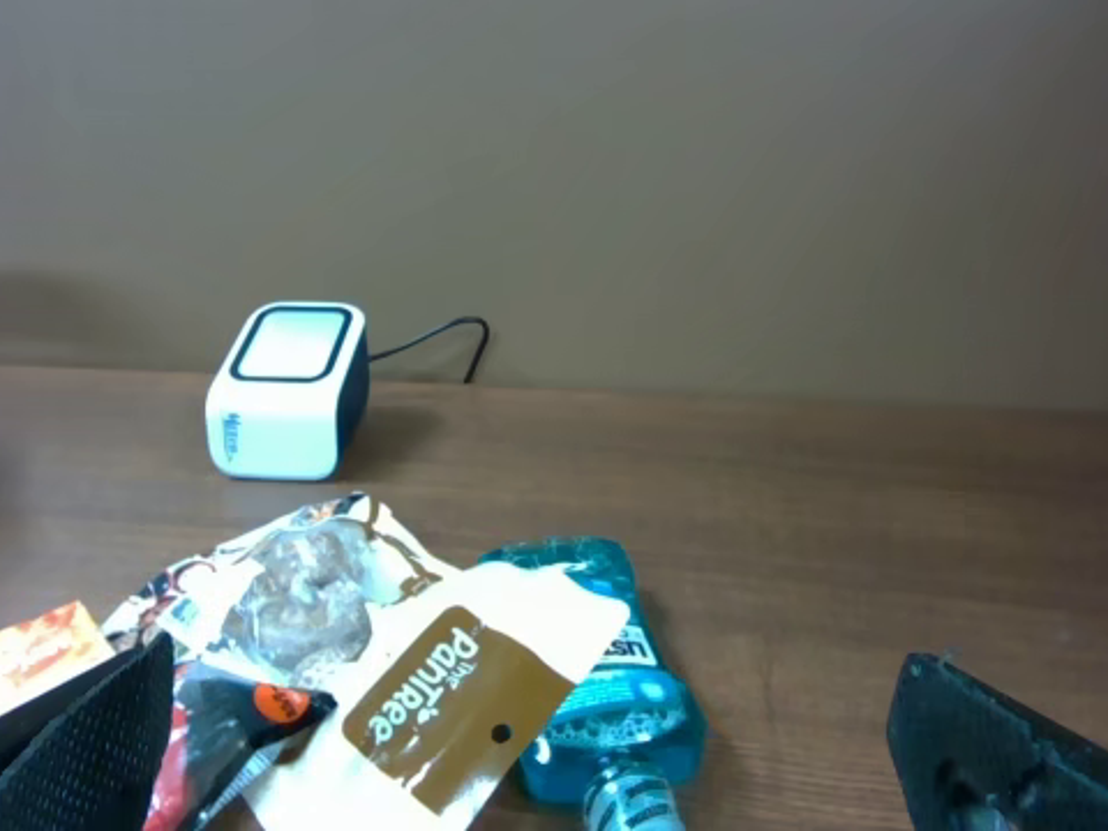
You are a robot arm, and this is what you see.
<question>Would a robot that picked up the white barcode scanner at pixel (289, 391) and carried it to the white printed label at pixel (626, 654) need to move it farther from the camera or closer to the camera?</question>
<answer>closer</answer>
<question>Where the white barcode scanner at pixel (289, 391) is the reference, is the white printed label at pixel (626, 654) right or left of it in the photo?</question>
<answer>right</answer>
<question>In terms of the image's left and right, which way does the white barcode scanner at pixel (289, 391) go to reach the blue bottle at pixel (617, 749)?</question>
<answer>right</answer>
<question>If the white barcode scanner at pixel (289, 391) stays put, does the blue bottle at pixel (617, 749) need a nudge closer to the camera or farther from the camera to meet it?</question>
<answer>farther</answer>
